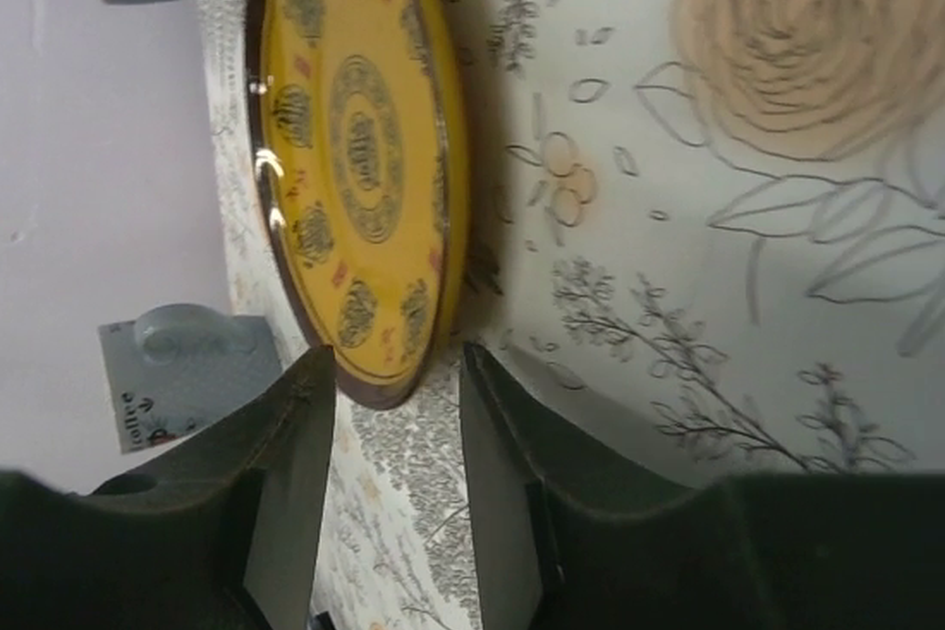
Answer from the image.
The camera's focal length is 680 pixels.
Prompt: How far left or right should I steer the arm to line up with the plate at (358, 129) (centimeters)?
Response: Left by 1.2 centimeters

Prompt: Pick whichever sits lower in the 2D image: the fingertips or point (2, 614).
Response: Point (2, 614)

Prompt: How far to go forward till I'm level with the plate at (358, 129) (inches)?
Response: 3.2 inches

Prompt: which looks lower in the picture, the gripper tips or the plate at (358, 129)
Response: The gripper tips

